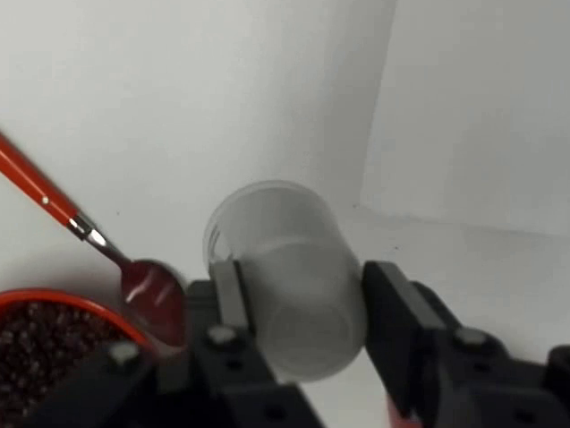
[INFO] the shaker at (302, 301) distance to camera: 16cm
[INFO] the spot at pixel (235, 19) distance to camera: 36cm
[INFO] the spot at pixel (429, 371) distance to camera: 13cm
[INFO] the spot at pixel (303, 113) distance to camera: 38cm
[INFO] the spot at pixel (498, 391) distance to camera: 11cm
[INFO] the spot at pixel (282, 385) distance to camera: 11cm
